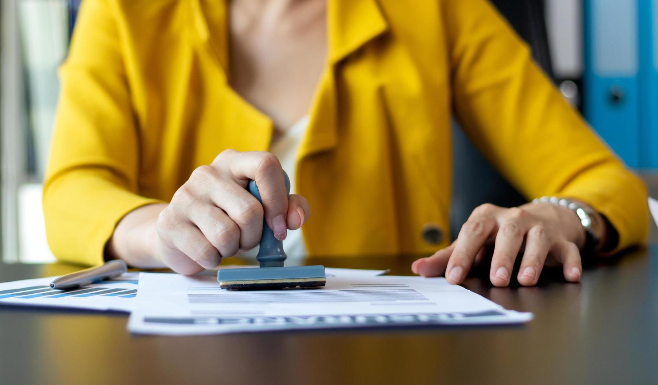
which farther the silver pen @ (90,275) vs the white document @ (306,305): silver pen
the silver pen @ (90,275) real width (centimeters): 0.9
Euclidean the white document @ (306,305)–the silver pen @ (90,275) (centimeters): 16.6
